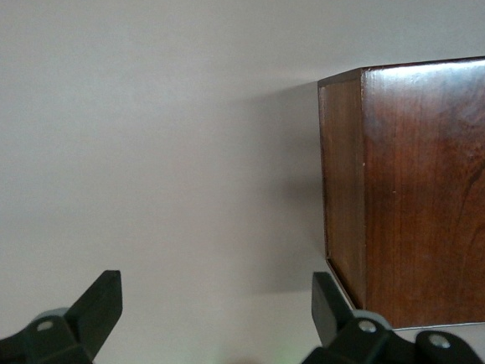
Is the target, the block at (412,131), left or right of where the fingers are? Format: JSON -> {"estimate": "right"}
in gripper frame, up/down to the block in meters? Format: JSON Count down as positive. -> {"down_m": -0.08}
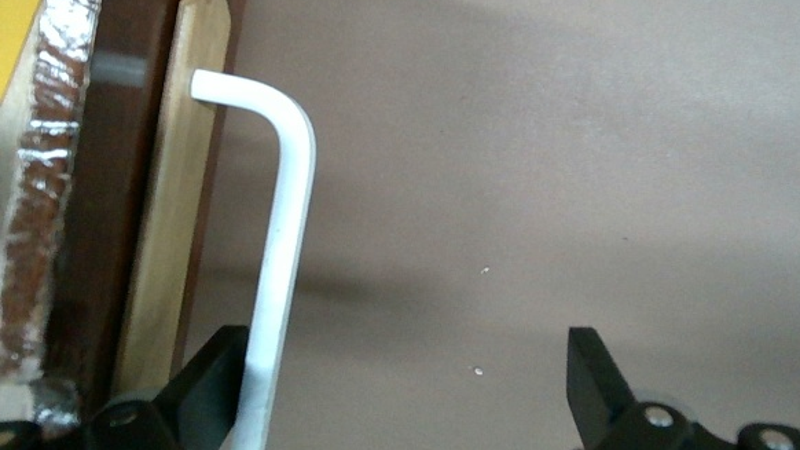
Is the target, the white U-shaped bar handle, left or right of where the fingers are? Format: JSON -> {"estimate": "left"}
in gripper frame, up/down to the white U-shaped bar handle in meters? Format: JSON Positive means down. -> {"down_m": -0.08}
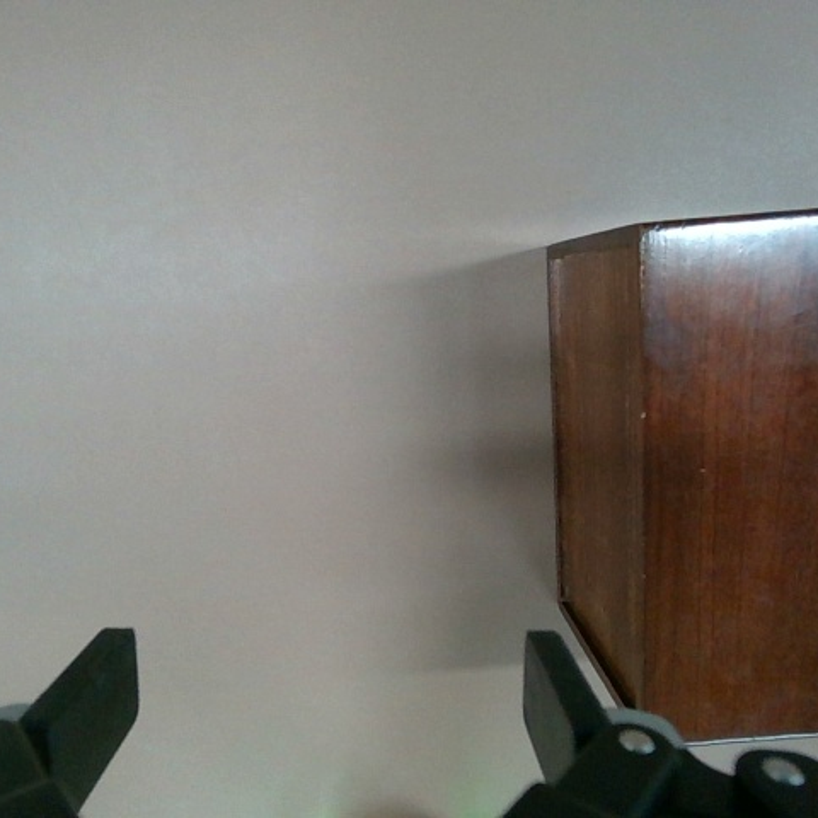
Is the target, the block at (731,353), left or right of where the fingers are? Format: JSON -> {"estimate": "right"}
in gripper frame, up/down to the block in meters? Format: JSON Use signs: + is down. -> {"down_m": -0.08}
